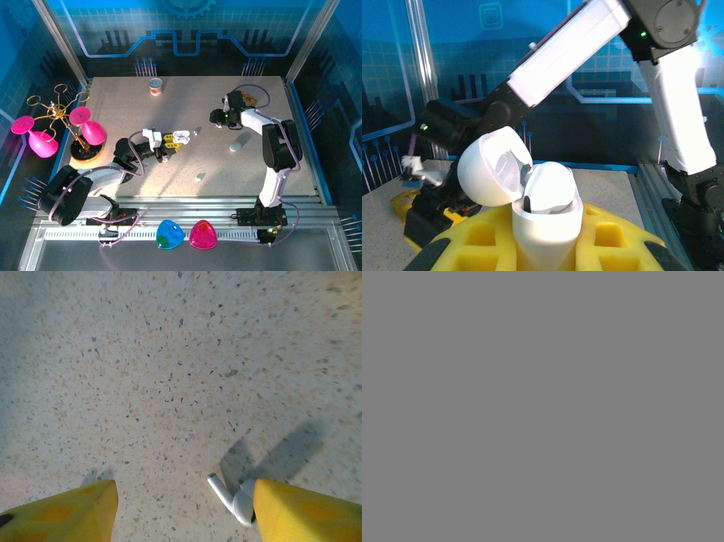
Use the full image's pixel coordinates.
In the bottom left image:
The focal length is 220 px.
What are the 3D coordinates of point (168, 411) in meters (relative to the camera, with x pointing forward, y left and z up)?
(0.142, 0.008, -0.002)

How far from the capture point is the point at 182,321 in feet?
0.459

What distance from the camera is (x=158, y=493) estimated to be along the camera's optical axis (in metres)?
0.144

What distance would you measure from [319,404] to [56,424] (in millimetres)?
187

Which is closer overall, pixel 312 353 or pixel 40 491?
pixel 312 353

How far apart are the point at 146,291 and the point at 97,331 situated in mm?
49

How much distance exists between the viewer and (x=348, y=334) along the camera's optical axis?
10.6 cm

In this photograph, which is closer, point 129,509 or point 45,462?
point 129,509

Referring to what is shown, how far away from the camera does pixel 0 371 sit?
0.700ft

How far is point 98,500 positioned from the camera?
0.075 meters

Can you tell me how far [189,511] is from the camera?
0.135m

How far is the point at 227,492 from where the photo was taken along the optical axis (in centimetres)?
12.4

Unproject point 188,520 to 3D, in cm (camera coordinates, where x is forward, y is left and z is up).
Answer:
(13.5, -0.4, -6.9)

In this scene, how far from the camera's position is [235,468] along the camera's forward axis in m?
0.125

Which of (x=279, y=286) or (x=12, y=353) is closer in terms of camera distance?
(x=279, y=286)

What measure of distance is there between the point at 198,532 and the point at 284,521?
8.0 cm

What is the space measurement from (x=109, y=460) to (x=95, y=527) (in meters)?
0.091

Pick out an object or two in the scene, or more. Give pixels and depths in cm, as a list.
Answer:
- earbud (242, 508): 11.4 cm
